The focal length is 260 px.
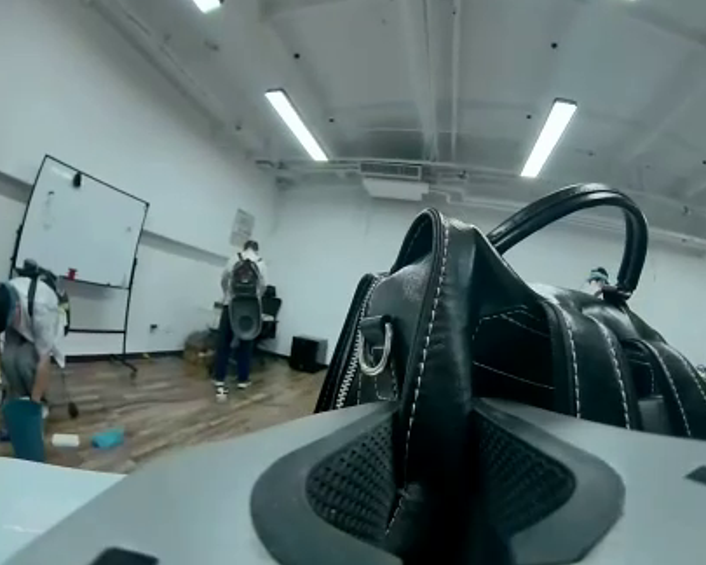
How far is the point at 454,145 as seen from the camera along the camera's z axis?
3205mm

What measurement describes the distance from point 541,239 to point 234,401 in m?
4.563

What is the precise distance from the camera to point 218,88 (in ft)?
9.494

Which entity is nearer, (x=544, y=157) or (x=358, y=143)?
(x=544, y=157)

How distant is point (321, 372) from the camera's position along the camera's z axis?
3.969 meters

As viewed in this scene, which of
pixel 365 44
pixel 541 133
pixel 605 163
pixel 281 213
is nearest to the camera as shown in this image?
pixel 541 133

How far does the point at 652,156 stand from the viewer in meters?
1.932

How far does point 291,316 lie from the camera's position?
451.7 cm

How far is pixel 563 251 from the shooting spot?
10.500 feet

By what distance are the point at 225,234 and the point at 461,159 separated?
12.630 feet

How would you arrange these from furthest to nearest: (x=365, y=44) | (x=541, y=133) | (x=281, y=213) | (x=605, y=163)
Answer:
(x=281, y=213) → (x=605, y=163) → (x=365, y=44) → (x=541, y=133)

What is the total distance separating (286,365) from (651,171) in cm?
661.1

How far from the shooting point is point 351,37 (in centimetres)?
208.2

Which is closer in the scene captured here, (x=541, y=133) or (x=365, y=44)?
(x=541, y=133)

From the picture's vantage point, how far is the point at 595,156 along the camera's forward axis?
252.8 centimetres

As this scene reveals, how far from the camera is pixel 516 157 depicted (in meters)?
3.236

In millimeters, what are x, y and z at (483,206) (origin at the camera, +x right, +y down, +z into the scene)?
(1999, -1210, 3654)

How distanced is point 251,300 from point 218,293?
1.547m

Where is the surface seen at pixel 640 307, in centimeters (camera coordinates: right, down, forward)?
(456.1, 49.7, 262.5)

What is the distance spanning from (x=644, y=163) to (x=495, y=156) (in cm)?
242.4

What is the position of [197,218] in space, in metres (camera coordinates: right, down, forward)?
(-2.152, -0.828, 3.530)

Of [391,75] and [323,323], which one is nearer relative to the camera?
[391,75]

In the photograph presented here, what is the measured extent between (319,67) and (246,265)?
2.331 meters
